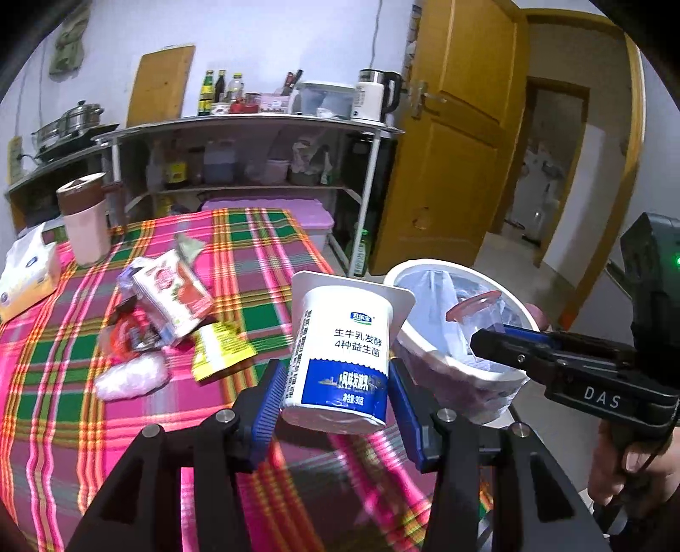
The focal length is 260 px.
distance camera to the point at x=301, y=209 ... 1.06 m
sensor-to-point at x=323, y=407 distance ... 0.09 m
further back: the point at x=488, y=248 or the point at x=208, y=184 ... The point at x=488, y=248
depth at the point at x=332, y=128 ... 1.14 m
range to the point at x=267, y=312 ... 0.27 m
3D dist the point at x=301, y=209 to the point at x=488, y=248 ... 1.82 m
